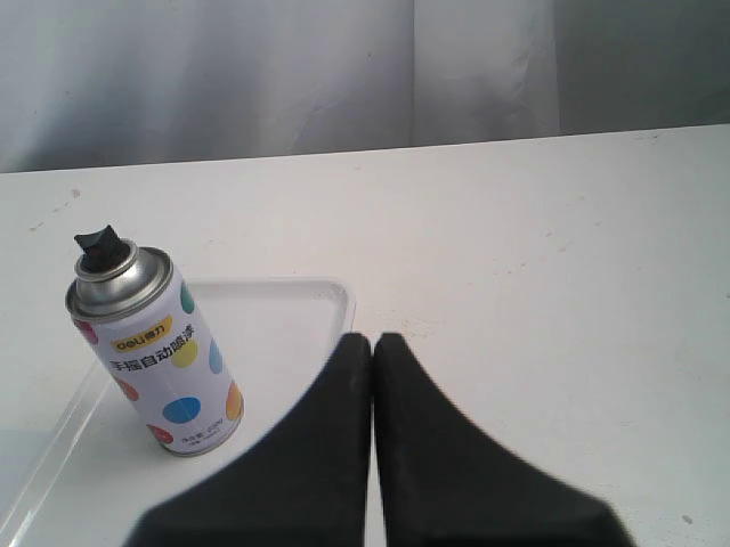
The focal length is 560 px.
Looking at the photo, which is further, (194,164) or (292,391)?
(194,164)

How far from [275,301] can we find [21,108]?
21.80 inches

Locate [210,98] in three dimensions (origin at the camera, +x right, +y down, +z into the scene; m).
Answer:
(-0.209, -0.205, 0.768)

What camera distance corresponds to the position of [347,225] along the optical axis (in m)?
0.554

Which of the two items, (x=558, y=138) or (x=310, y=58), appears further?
(x=310, y=58)

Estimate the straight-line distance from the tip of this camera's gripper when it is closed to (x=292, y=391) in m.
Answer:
0.294

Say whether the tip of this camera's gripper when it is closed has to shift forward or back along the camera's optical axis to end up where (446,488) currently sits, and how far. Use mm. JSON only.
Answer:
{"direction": "back", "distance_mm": 59}

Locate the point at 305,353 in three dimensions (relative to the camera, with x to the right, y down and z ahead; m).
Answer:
(-0.045, 0.079, 0.427)

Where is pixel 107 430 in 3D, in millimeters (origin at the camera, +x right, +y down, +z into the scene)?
(-180, 127, 398)

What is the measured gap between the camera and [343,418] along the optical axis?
8.1cm

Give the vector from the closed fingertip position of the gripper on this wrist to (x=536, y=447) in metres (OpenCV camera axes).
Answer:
(0.105, 0.089, 0.230)

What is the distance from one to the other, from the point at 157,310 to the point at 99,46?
573mm

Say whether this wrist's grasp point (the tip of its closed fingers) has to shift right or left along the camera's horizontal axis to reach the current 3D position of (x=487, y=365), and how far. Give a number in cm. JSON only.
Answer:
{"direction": "right", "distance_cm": 8.6}

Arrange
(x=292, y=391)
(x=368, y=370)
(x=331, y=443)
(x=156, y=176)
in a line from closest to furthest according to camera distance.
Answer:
(x=331, y=443) < (x=368, y=370) < (x=292, y=391) < (x=156, y=176)

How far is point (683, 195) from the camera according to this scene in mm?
526

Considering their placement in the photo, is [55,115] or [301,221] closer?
[301,221]

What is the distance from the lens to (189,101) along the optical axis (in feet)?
2.538

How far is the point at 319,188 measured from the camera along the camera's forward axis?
611 mm

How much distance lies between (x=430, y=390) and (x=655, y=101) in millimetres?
805

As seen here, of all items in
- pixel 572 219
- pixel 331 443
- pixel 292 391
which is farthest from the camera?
pixel 572 219

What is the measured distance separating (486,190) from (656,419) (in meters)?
0.278

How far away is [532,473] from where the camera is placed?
0.066m

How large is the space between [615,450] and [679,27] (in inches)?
23.30

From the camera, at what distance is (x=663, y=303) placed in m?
0.428

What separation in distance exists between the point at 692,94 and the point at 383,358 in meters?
0.818

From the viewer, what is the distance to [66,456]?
0.385 metres

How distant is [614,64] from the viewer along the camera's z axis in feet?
2.416
